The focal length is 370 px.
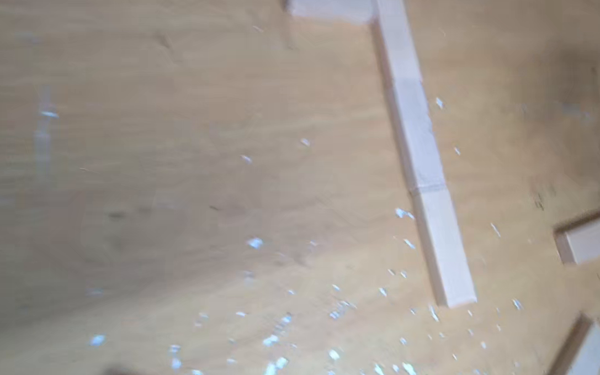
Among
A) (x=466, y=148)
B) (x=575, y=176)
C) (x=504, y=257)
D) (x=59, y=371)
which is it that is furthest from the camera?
(x=575, y=176)

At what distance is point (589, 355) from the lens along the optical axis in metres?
0.29

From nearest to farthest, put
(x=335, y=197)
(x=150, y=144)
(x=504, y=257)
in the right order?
(x=150, y=144) < (x=335, y=197) < (x=504, y=257)

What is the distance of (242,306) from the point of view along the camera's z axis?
0.801 feet

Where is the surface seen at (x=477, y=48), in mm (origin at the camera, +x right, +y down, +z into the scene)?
(182, -132, 373)

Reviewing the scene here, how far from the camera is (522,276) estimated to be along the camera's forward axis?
31.2 centimetres

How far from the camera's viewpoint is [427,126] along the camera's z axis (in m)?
0.31

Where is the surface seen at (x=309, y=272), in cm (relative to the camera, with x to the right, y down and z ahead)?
(0.8, 5.8, 26.2)

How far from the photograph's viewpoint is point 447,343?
10.82 inches

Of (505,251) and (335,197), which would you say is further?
(505,251)

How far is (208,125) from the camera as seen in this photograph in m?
0.27

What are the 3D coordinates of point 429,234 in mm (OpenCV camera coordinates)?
(104, 36, 285)

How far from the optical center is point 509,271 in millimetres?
309

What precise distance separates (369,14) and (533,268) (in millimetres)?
261

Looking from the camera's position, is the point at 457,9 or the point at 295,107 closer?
the point at 295,107

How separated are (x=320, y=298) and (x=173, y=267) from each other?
9.9 centimetres

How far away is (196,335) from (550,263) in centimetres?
31.8

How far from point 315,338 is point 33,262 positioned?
171mm

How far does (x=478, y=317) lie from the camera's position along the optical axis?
28.9cm

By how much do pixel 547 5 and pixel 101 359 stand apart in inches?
21.32

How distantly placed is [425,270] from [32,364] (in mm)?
258

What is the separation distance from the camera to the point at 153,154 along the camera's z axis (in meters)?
0.26

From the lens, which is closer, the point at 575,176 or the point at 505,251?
the point at 505,251
